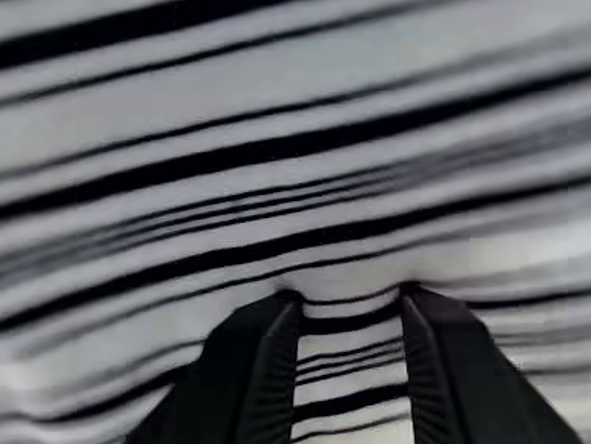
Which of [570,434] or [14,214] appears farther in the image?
[14,214]

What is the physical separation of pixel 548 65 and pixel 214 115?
0.189 feet

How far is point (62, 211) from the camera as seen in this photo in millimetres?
98

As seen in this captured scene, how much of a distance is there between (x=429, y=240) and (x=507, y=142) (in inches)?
0.93

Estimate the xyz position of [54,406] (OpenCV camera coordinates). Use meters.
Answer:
(-0.054, 0.042, 0.114)

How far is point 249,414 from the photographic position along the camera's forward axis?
0.063 metres

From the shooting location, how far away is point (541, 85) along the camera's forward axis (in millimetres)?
74

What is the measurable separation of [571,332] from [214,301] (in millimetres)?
77

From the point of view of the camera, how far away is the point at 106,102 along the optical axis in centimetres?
8.8

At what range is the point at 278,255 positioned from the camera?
97 mm

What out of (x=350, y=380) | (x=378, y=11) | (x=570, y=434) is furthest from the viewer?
(x=350, y=380)

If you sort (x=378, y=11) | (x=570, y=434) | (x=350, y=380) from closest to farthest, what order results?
(x=570, y=434), (x=378, y=11), (x=350, y=380)

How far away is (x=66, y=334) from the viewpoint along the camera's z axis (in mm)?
109

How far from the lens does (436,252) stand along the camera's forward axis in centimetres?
9.0

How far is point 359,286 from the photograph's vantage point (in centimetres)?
9.6

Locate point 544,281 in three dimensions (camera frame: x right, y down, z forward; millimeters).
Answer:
(50, 12, 88)

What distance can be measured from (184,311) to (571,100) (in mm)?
86

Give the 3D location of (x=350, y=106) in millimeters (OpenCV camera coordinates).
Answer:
(10, -20, 82)

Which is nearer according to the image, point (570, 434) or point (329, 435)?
point (570, 434)

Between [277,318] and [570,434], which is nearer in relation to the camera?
[570,434]

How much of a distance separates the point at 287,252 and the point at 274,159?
20 millimetres

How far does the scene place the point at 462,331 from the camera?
0.068 metres
